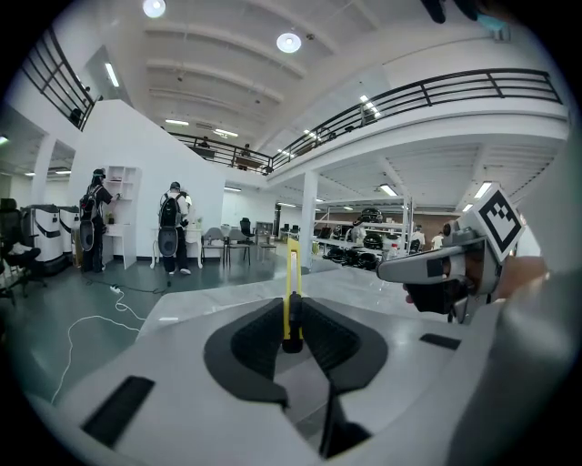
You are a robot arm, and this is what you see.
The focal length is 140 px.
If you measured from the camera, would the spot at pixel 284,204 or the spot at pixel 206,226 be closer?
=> The spot at pixel 206,226
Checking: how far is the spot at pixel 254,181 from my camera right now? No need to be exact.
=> 4.7 m
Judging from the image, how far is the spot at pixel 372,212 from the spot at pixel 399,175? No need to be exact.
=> 2.2 m
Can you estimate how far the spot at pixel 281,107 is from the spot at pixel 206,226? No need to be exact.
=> 5.0 m
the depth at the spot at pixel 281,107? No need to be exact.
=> 4.1 m
